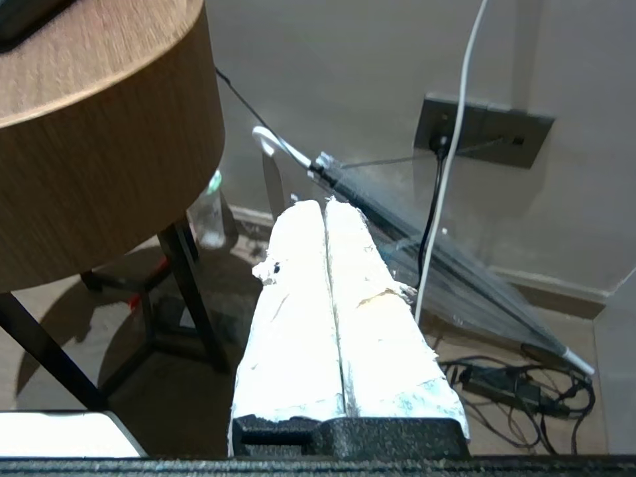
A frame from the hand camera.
Quick one: the folded umbrella at (442,265) nearer the lens than the point at (111,23)?

No

closer to camera: the point at (397,178) or the point at (123,175)?

The point at (123,175)

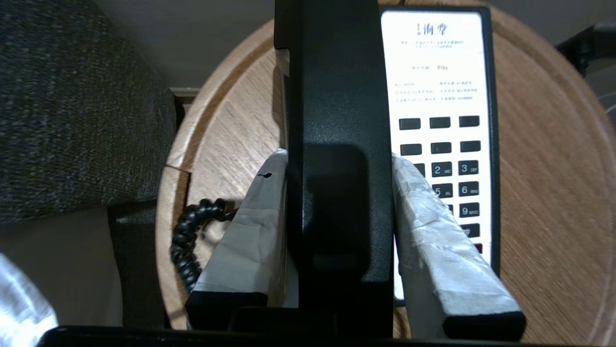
Quick one: the point at (139,142) nearer the lens than the phone handset at (337,97)?

No

closer to camera: the point at (88,207) or the point at (199,158)?

The point at (199,158)

